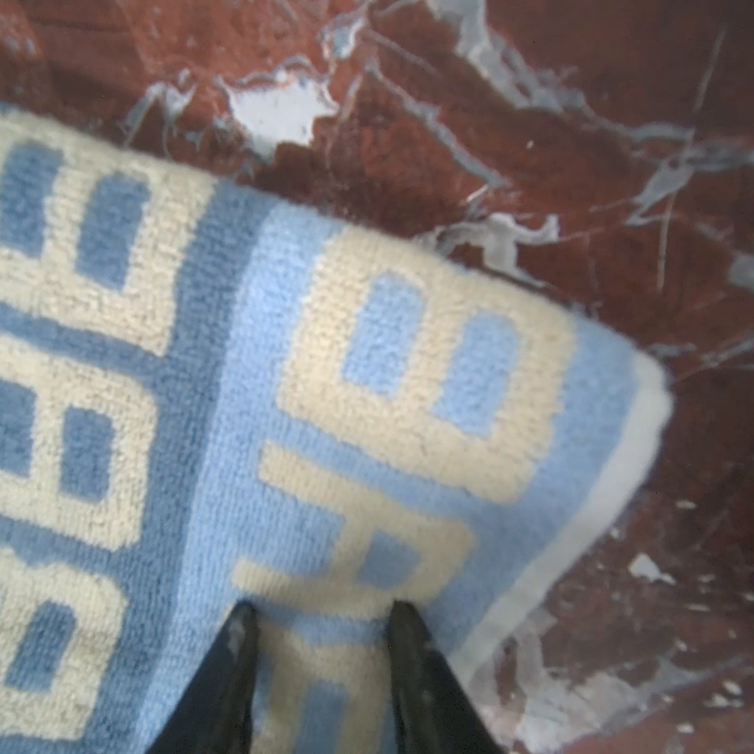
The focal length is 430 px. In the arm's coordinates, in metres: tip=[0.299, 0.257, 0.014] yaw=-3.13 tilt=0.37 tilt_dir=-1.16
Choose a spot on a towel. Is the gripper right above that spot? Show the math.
Towel: at (122, 391)
Where the gripper would land: (313, 622)
Gap right in the picture ≈ -0.034 m
Gap up in the picture ≈ 0.050 m
Picture right, in the arm's axes = (cos(yaw), sin(yaw)) = (cos(-3.13), sin(-3.13)) = (-1.000, -0.012)
Picture up, in the arm's axes = (-sin(yaw), cos(yaw)) = (0.012, -1.000)
Move = gap right · picture right + gap up · picture up = -0.034 · (-1.000, -0.012) + 0.050 · (0.012, -1.000) = (0.035, -0.050) m
Goal = tip + move = (0.299, 0.257) + (0.035, -0.050) = (0.334, 0.207) m
Distance to move = √(0.035² + (-0.050)²) = 0.061 m
Lined up (within 0.02 m)? 0.061 ≥ 0.02, so no
